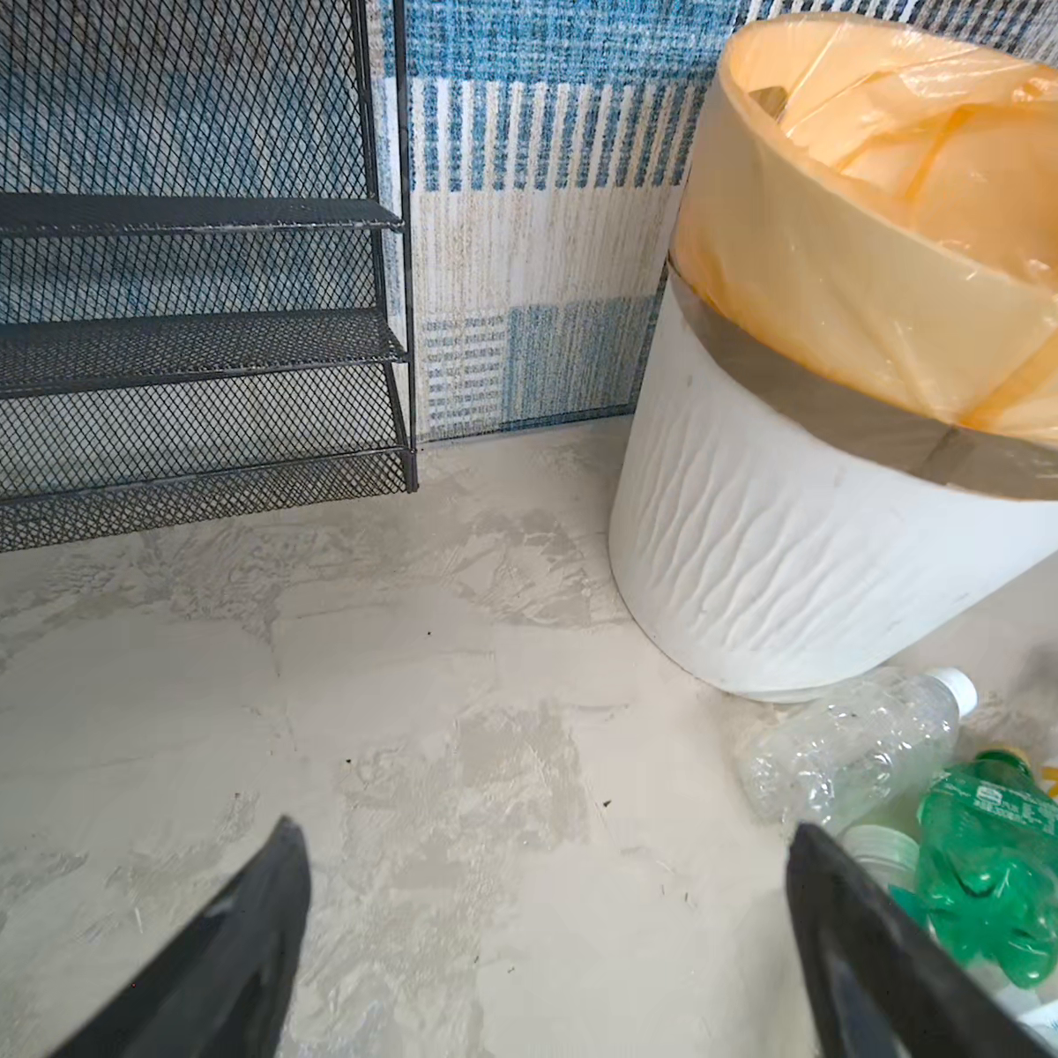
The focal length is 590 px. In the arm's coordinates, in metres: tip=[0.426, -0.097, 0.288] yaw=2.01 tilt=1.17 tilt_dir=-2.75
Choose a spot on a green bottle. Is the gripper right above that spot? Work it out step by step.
Green bottle: pixel (994, 872)
Going straight down, the gripper lands at: (476, 985)
Gap right in the picture: about 0.237 m
Gap up in the picture: about 0.034 m
Picture right, in the arm's axes = (cos(yaw), sin(yaw)) = (cos(2.01), sin(2.01)) = (-0.425, 0.905)
Picture up, in the arm's axes = (-sin(yaw), cos(yaw)) = (-0.905, -0.425)
Move = gap right * picture right + gap up * picture up = 0.237 * (-0.425, 0.905) + 0.034 * (-0.905, -0.425) = (-0.131, 0.200) m
Target = tip + move = (0.426, -0.097) + (-0.131, 0.200) = (0.295, 0.103) m
Length of the move = sqrt((-0.131)^2 + 0.200^2) = 0.239 m
Lined up (within 0.02 m)? 0.239 >= 0.02, so no
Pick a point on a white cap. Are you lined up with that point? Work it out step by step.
White cap: pixel (953, 677)
Going straight down, the gripper lands at: (476, 985)
Gap right in the picture: about 0.301 m
Gap up in the picture: about 0.149 m
Picture right, in the arm's axes = (cos(yaw), sin(yaw)) = (cos(2.01), sin(2.01)) = (-0.425, 0.905)
Picture up, in the arm's axes = (-sin(yaw), cos(yaw)) = (-0.905, -0.425)
Move = gap right * picture right + gap up * picture up = 0.301 * (-0.425, 0.905) + 0.149 * (-0.905, -0.425) = (-0.263, 0.209) m
Target = tip + move = (0.426, -0.097) + (-0.263, 0.209) = (0.163, 0.112) m
Length of the move = sqrt((-0.263)^2 + 0.209^2) = 0.336 m
Lined up (within 0.02 m)? 0.336 >= 0.02, so no
